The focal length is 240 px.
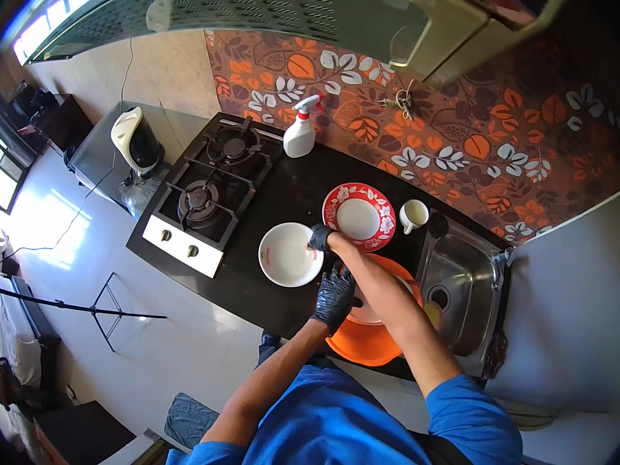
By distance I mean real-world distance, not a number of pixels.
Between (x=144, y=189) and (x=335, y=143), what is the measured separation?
1.281 m

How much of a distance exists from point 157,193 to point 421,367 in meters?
0.846

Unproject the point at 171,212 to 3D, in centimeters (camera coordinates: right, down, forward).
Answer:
(-42.8, -6.4, 64.7)

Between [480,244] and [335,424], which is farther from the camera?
[480,244]

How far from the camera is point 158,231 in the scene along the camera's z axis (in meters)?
0.631

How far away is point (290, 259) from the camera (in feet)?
1.996

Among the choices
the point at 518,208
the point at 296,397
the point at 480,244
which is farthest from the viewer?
the point at 480,244

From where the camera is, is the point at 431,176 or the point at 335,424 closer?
the point at 335,424

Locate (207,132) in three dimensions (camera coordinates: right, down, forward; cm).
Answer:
(-33.9, -33.1, 68.8)

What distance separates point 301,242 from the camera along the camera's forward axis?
0.609 m

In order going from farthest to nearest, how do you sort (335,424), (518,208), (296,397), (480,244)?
1. (480,244)
2. (518,208)
3. (296,397)
4. (335,424)

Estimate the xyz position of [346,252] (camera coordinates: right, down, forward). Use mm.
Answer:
(73, 40, 470)

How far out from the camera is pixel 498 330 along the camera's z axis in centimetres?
60.6

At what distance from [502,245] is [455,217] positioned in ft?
0.948

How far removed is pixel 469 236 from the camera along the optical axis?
702 mm

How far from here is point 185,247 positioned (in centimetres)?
63.5

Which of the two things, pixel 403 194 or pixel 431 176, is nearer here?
pixel 431 176

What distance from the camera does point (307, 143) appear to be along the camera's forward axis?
2.421ft

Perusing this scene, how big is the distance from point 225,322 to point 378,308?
122.7cm

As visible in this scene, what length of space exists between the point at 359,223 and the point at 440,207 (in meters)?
0.367

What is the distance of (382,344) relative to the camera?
21.55 inches

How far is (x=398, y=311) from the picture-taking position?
34.7 cm

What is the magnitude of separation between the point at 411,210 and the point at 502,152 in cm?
34.1
